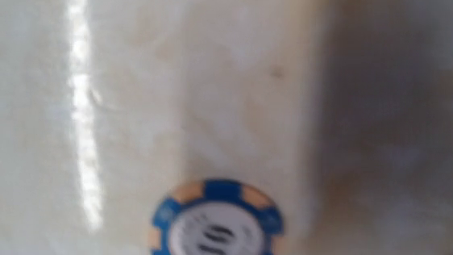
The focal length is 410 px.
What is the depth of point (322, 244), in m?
0.124
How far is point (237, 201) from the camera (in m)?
0.116
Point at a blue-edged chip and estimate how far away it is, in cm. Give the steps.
Location: (212, 220)
Endpoints: (151, 221), (282, 221)
Size in pixels = 282 - 151 = 131 px
True size ~ 3.9 cm
Depth = focal length * true size / size in pixels = 410 * 3.9 / 131 = 12.2 cm
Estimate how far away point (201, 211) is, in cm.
11.6
